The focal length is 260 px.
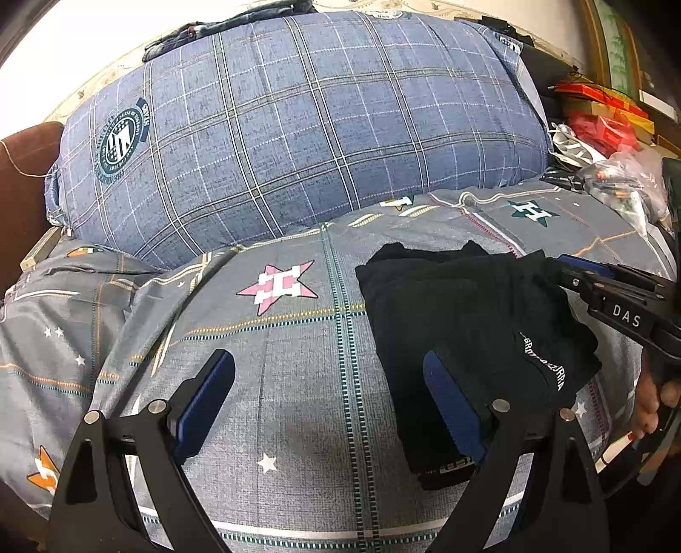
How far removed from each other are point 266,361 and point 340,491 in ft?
0.444

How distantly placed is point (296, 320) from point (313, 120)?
1.128 feet

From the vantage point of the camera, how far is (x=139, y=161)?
1.176ft

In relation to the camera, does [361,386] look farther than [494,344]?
Yes

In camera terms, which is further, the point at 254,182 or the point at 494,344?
the point at 254,182

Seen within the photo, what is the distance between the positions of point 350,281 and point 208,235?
0.958 ft

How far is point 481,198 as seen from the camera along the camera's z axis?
0.396 metres

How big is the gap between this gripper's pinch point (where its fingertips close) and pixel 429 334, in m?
0.076

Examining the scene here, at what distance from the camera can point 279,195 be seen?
0.432 m

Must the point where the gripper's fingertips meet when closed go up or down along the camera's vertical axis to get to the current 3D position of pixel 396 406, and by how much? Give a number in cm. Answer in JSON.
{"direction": "down", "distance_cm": 4.5}

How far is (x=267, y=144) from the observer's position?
39.8 centimetres

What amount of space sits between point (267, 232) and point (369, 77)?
36.0cm

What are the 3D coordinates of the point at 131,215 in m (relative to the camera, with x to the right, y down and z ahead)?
(-0.370, -0.119, 0.385)

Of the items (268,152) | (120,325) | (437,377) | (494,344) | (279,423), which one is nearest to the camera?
(437,377)

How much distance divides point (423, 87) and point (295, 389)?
0.557 metres

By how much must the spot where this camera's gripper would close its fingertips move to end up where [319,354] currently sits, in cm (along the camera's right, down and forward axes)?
(-0.7, 3.3, 9.7)

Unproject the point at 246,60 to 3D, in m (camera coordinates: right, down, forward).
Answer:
(-0.148, -0.400, 0.338)

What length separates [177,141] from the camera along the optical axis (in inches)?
14.33

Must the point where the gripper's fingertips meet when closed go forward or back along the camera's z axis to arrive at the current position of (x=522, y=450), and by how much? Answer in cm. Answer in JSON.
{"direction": "back", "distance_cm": 8.5}

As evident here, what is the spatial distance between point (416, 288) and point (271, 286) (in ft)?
0.608

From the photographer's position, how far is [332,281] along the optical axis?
0.302 m

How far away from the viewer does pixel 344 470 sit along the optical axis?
0.150 m

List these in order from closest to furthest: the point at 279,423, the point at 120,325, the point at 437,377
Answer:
1. the point at 437,377
2. the point at 279,423
3. the point at 120,325

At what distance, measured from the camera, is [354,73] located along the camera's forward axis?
377 millimetres

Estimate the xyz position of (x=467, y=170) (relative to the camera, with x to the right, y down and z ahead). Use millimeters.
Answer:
(297, -230, 466)

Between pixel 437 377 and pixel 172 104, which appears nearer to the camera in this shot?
pixel 437 377

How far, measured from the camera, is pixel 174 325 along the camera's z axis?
30.3 centimetres
